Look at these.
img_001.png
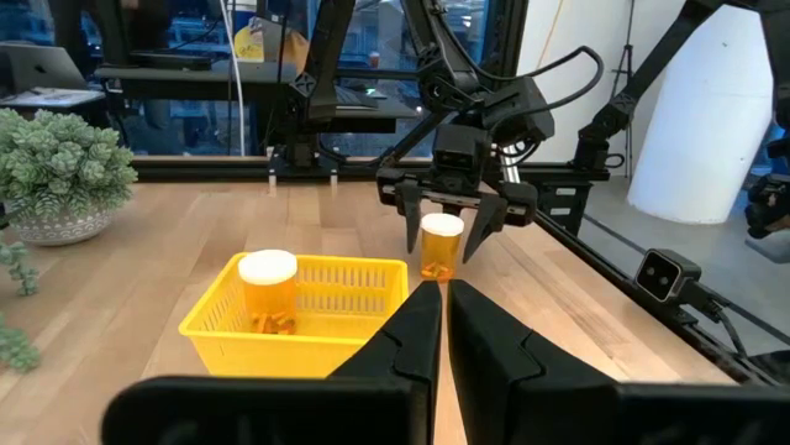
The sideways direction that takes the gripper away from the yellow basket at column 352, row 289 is right.
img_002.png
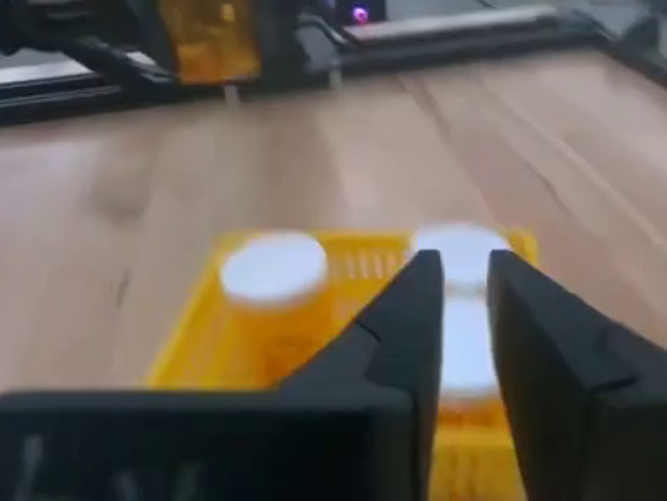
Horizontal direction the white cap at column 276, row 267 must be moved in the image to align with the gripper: right.
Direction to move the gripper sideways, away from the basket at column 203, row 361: right.
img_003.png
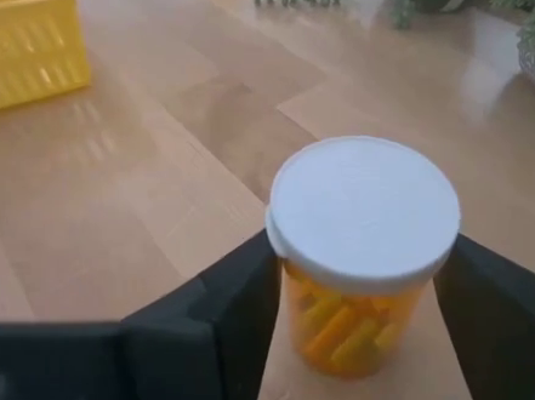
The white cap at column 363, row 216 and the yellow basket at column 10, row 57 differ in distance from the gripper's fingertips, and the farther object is the yellow basket.
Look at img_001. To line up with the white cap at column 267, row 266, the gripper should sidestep left.
